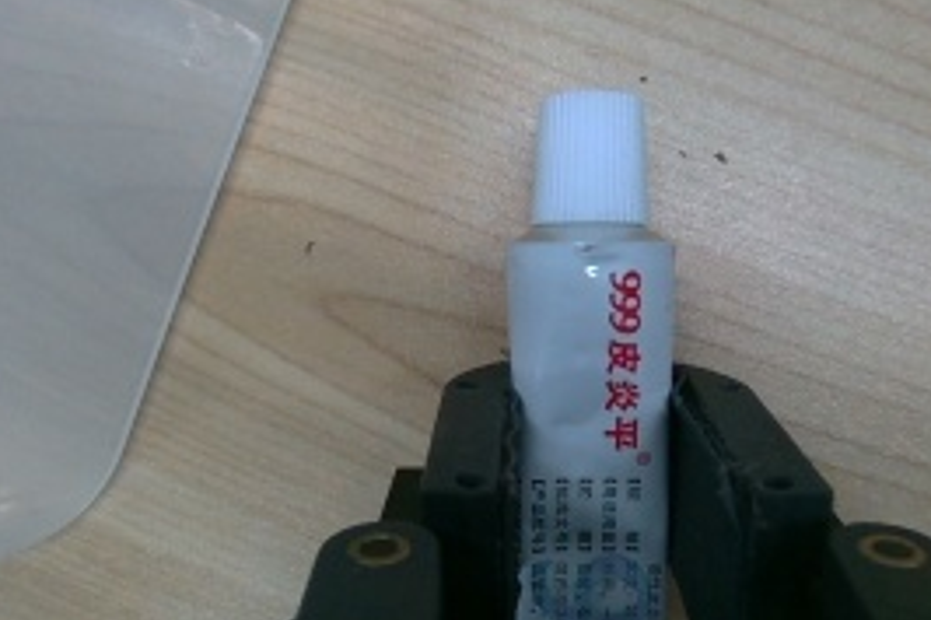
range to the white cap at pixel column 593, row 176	3.3 inches
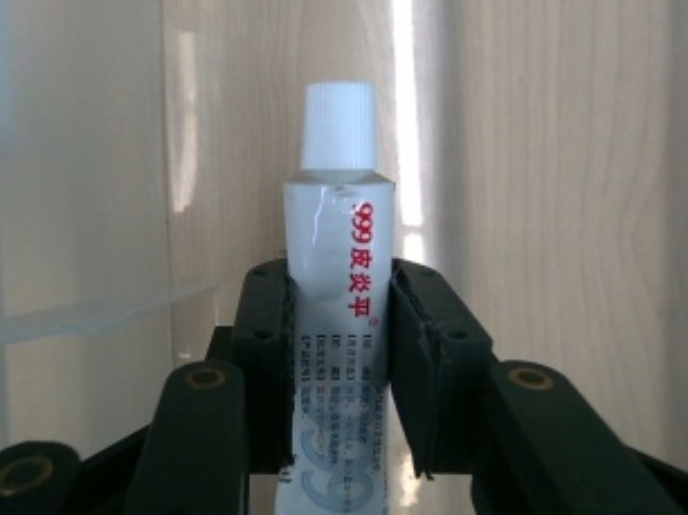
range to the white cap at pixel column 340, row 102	3.7 inches
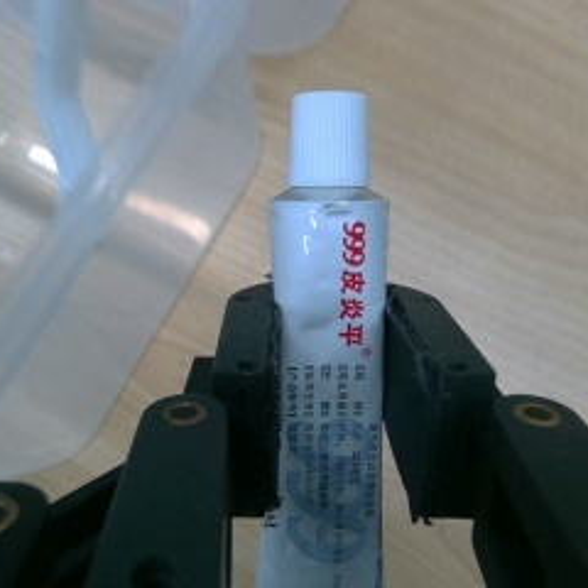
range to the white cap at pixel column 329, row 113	3.7 inches
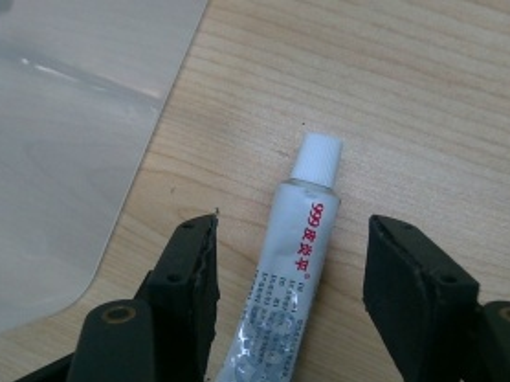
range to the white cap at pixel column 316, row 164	5.3 inches
